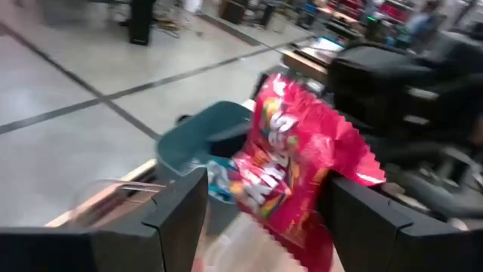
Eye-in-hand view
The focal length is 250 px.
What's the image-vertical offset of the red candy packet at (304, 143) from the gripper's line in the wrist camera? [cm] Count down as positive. -2.0
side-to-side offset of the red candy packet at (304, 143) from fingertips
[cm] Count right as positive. +1.4
